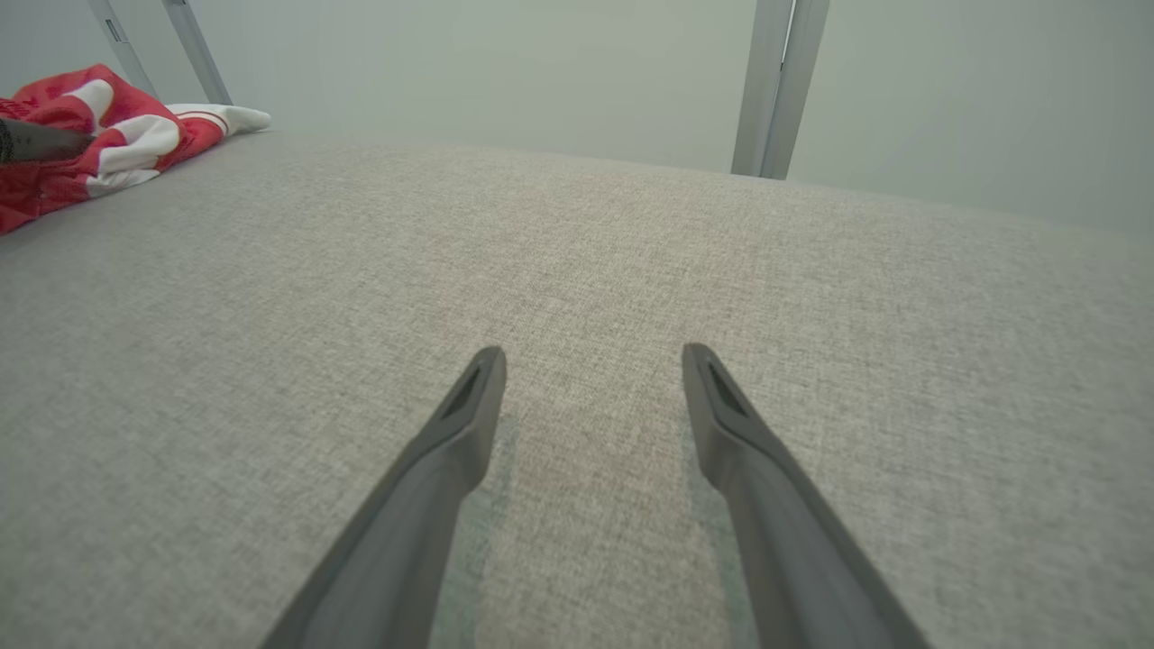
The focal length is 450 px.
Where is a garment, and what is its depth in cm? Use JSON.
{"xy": [150, 133], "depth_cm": 29.5}
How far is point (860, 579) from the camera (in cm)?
5.5
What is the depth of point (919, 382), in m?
0.119
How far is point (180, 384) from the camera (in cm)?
13.6
